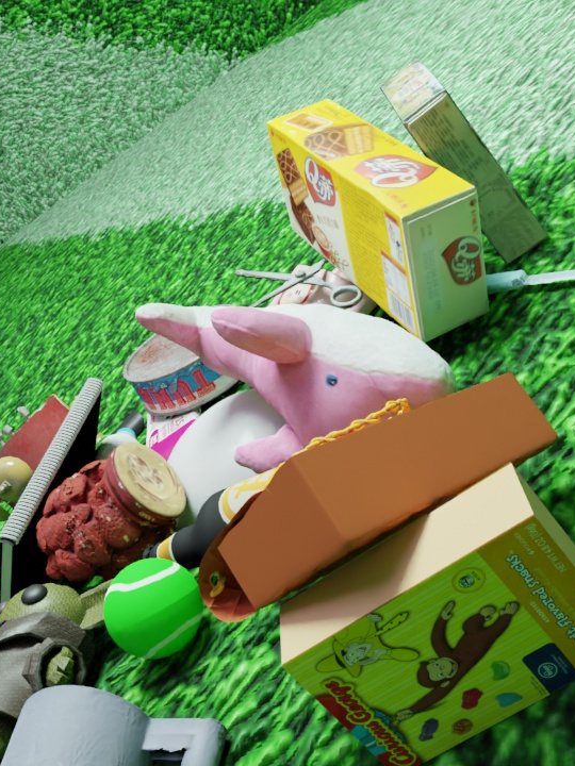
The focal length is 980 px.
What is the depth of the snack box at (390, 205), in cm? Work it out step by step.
Edges: (269, 123), (487, 311)
Real size ≈ 22.7 cm
Apparent size = √((487 - 269)² + (311 - 123)²) = 288 px
Distance = focal length × real size / apparent size = 980 × 22.7 / 288 = 77.2 cm
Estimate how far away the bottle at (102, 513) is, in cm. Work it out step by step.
Edges: (45, 571), (179, 479)
Real size ≈ 12.5 cm
Apparent size = √((179 - 45)² + (571 - 479)²) = 163 px
Distance = focal length × real size / apparent size = 980 × 12.5 / 163 = 75.2 cm
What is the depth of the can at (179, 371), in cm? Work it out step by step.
Edges: (132, 353), (210, 402)
Real size ≈ 9.1 cm
Apparent size = √((210 - 132)² + (402 - 353)²) = 92 px
Distance = focal length × real size / apparent size = 980 × 9.1 / 92 = 96.9 cm
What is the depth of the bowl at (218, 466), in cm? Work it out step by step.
Edges: (255, 390), (179, 526)
Real size ≈ 12.7 cm
Apparent size = √((255 - 179)² + (526 - 390)²) = 156 px
Distance = focal length × real size / apparent size = 980 × 12.7 / 156 = 79.8 cm
